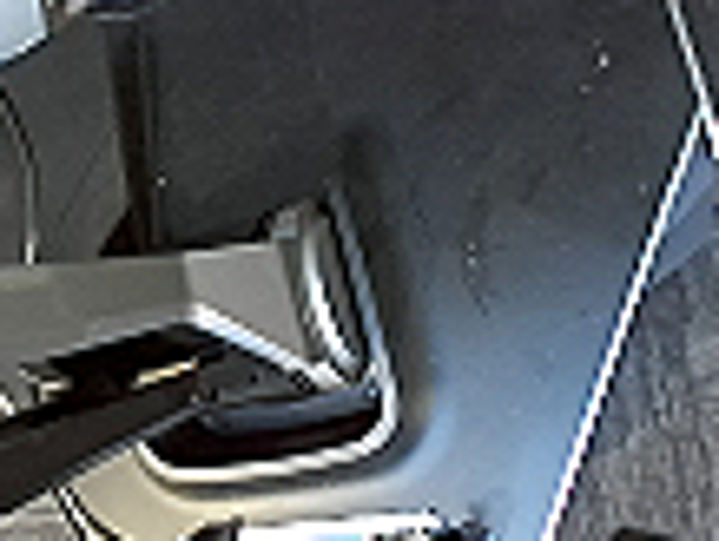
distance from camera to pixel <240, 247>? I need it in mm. 297 millimeters.
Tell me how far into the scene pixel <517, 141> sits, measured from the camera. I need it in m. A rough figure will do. 0.39 meters.
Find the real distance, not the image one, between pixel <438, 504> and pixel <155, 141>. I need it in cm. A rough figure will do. 39 centimeters.
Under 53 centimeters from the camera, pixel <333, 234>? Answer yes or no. Yes.
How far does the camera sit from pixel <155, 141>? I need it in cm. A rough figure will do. 52 centimeters.
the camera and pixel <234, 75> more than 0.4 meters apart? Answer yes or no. Yes.
